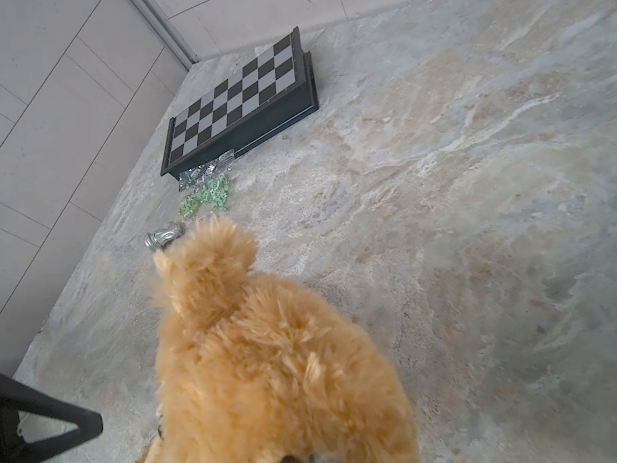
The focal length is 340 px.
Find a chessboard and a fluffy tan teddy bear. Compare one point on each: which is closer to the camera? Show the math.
Chessboard: pixel (266, 97), depth ≈ 44.1 cm
Fluffy tan teddy bear: pixel (276, 381), depth ≈ 9.9 cm
Comparison: 9.9 < 44.1
Closer: fluffy tan teddy bear
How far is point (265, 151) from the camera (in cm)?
46.2
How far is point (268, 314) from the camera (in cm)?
11.4
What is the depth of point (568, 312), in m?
0.222
